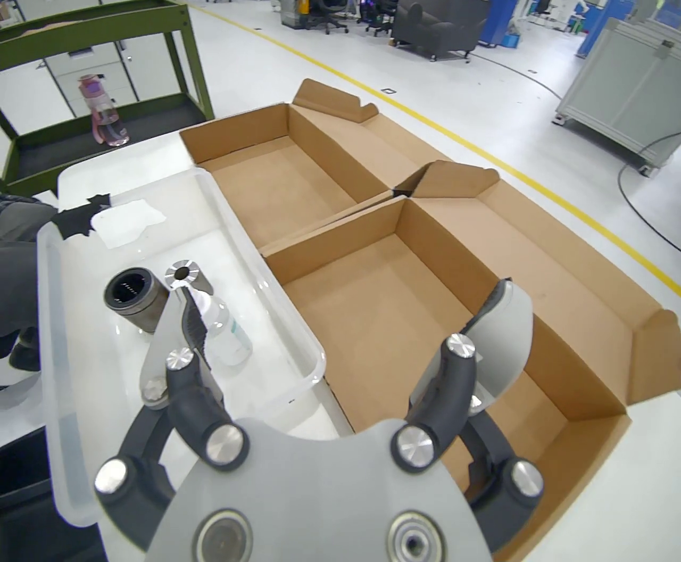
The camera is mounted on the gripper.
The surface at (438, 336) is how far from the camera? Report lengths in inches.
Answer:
12.1
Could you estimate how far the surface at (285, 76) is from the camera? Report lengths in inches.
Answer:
88.4
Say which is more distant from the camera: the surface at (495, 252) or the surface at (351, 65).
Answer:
surface at (351, 65)
